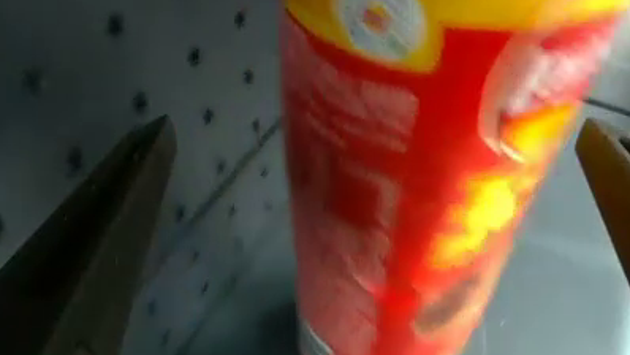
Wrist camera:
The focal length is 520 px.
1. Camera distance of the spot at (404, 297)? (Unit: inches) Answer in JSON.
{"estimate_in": 5.2}
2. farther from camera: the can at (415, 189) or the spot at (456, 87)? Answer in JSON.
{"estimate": "can at (415, 189)"}
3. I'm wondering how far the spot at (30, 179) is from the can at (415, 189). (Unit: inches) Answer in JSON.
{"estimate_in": 3.5}
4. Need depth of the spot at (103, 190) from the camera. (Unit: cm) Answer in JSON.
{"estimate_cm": 9.7}
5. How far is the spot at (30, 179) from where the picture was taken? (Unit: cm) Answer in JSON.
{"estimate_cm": 12.4}
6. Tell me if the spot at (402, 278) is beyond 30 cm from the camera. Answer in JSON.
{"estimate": false}
